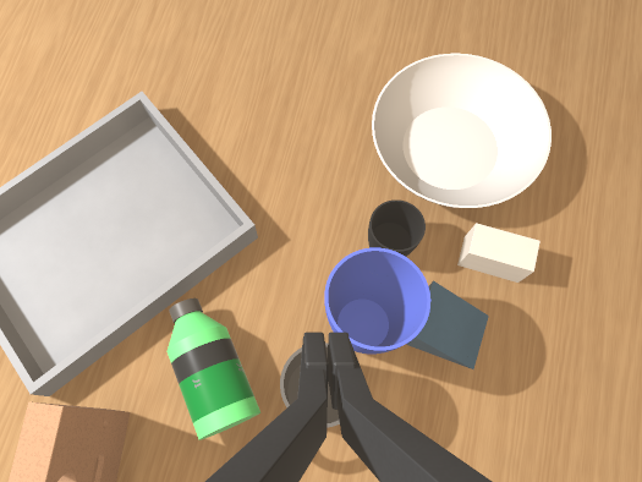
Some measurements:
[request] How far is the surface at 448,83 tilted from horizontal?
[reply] 46°.
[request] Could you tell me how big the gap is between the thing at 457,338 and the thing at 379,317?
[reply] 0.4 in.
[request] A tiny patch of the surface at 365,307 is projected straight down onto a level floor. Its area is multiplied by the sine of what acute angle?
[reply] 90°.
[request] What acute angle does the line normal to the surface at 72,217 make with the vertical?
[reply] 0°.
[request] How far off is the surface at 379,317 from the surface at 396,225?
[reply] 3.9 in.
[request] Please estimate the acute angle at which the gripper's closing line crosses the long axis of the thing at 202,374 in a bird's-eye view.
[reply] 66°.
